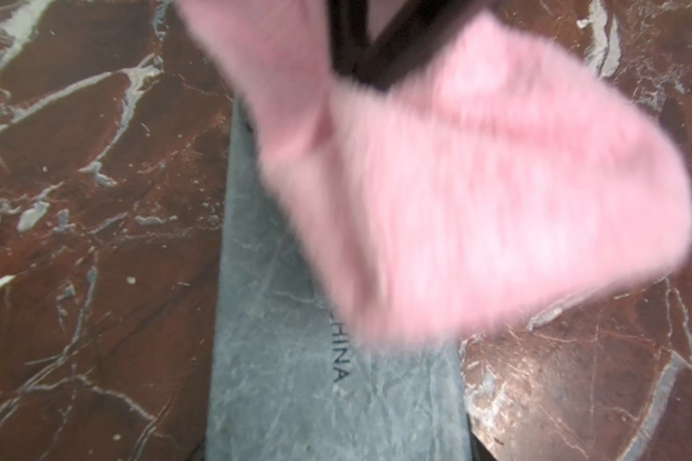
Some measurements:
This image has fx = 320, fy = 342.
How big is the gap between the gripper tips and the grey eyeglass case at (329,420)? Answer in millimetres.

23

